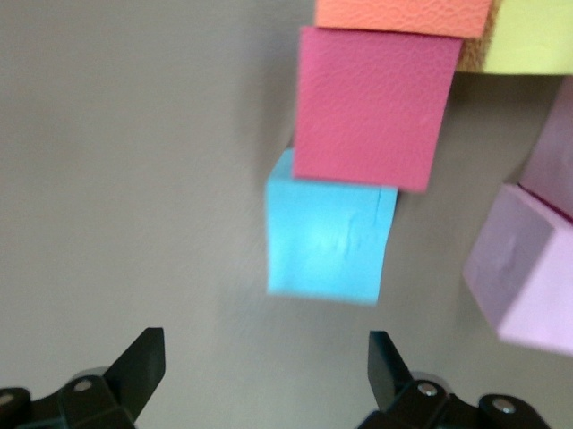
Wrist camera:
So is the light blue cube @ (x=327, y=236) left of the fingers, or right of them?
right

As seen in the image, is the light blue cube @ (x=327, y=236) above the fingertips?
yes

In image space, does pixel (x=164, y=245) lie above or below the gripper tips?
above

